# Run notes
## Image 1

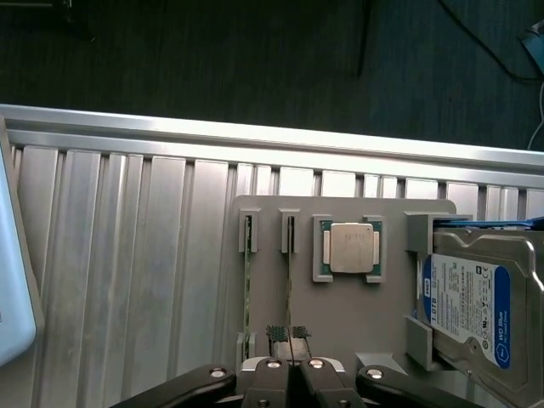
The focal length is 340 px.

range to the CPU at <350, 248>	29.0cm
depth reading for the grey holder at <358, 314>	30.2cm
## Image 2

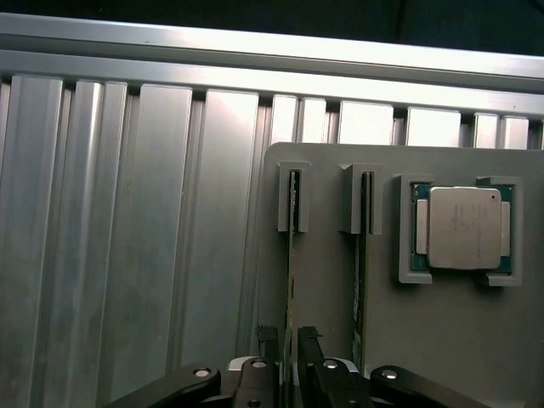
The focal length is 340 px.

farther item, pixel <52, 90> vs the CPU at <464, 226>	Pixel <52, 90>
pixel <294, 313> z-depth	18.6cm
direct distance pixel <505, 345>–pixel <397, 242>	8.5cm
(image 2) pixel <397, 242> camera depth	18.2cm
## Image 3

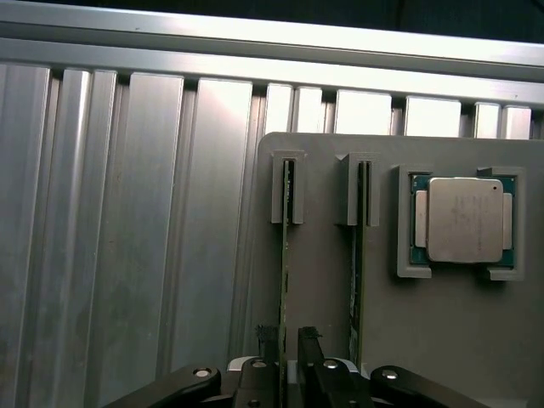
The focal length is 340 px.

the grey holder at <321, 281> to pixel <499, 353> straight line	10.4cm
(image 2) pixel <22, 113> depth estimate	20.1cm
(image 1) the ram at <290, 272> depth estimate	29.2cm
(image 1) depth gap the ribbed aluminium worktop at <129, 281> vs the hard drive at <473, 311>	8.7cm
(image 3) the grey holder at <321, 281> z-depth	18.0cm
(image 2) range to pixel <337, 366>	10.4cm
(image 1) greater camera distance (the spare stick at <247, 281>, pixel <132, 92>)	Pixel <132, 92>
